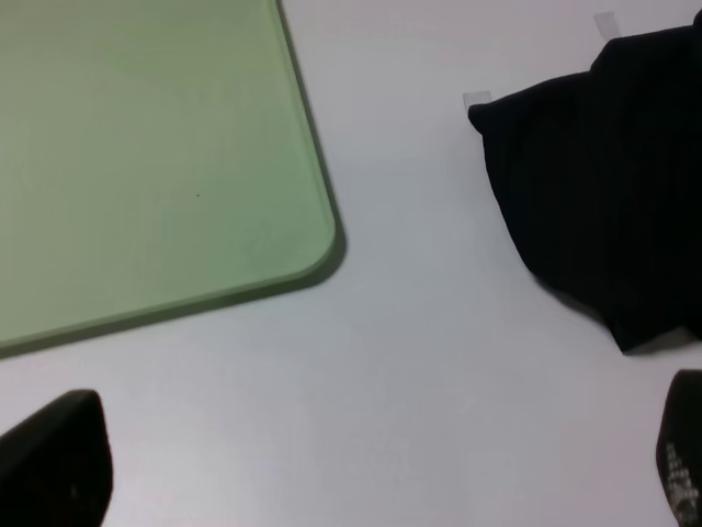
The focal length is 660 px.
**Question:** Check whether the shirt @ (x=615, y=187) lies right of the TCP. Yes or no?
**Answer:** yes

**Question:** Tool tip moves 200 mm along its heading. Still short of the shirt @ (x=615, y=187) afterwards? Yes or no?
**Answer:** yes

